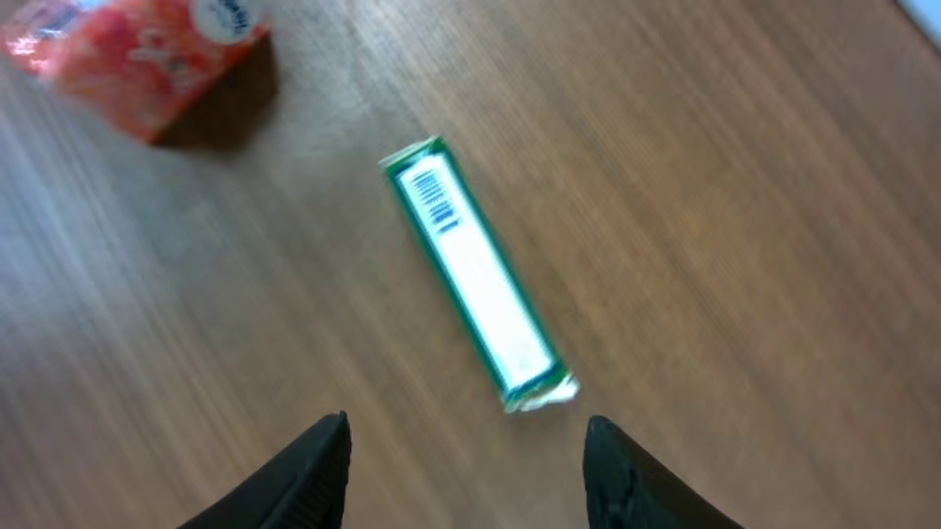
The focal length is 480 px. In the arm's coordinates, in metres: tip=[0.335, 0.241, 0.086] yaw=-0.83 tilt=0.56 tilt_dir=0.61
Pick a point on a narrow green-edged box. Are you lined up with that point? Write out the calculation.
Narrow green-edged box: at (531, 375)
Going straight down, the gripper lands at: (447, 380)
Offset right in the image ~ 0.027 m
Offset up in the image ~ 0.005 m
Image right, in the arm's axes = (cos(yaw), sin(yaw)) = (cos(-0.83), sin(-0.83)) = (0.675, -0.738)
Image up, in the arm's axes = (-sin(yaw), cos(yaw)) = (0.738, 0.675)
Move = offset right * image right + offset up * image up = 0.027 * (0.675, -0.738) + 0.005 * (0.738, 0.675) = (0.022, -0.017) m
Target = tip + move = (0.335, 0.241) + (0.022, -0.017) = (0.357, 0.224) m
Distance to move = sqrt(0.022**2 + (-0.017)**2) = 0.028 m
Lined up (within 0.02 m)? 0.028 >= 0.02, so no
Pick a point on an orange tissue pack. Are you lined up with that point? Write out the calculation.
Orange tissue pack: at (133, 56)
Going straight down, the gripper lands at: (447, 380)
Offset right in the image ~ -0.108 m
Offset up in the image ~ 0.112 m
Image right, in the arm's axes = (cos(yaw), sin(yaw)) = (cos(-0.83), sin(-0.83)) = (0.675, -0.738)
Image up, in the arm's axes = (-sin(yaw), cos(yaw)) = (0.738, 0.675)
Move = offset right * image right + offset up * image up = -0.108 * (0.675, -0.738) + 0.112 * (0.738, 0.675) = (0.010, 0.155) m
Target = tip + move = (0.335, 0.241) + (0.010, 0.155) = (0.345, 0.396) m
Distance to move = sqrt(0.010**2 + 0.155**2) = 0.155 m
Lined up (within 0.02 m)? 0.155 >= 0.02, so no
